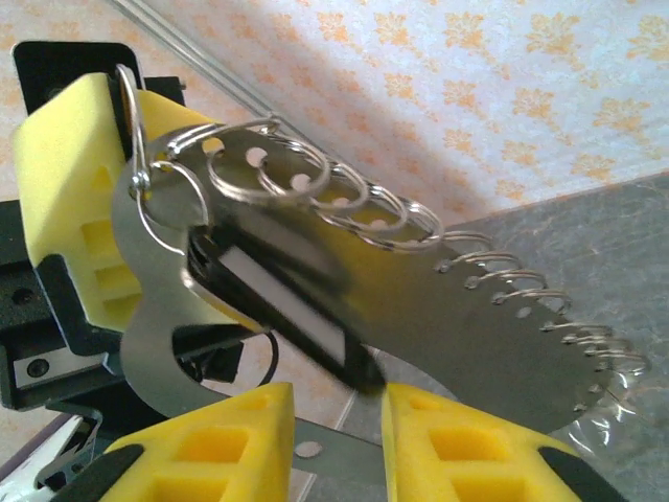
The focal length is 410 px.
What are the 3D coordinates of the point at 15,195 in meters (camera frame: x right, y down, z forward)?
(-0.525, -0.085, 0.657)

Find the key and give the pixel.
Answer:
(274, 289)

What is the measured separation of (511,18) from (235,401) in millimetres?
486

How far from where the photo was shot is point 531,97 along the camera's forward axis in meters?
0.498

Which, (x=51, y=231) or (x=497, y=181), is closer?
(x=51, y=231)

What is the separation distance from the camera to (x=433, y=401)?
80 mm

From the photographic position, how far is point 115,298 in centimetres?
10.2

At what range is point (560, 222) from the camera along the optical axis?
577 millimetres

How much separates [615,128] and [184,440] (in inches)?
22.13

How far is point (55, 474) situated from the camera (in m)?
0.213

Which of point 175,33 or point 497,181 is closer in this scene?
point 497,181

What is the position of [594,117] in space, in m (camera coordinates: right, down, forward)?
(0.300, -0.153, 0.476)

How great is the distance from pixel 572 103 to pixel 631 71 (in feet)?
0.226

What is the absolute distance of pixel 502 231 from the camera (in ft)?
2.235

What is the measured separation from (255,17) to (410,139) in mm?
311

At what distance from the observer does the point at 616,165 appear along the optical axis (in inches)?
20.33

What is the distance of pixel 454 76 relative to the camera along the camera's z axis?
20.94 inches

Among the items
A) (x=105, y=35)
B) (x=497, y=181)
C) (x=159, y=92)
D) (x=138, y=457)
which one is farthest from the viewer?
(x=105, y=35)

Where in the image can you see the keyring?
(123, 89)
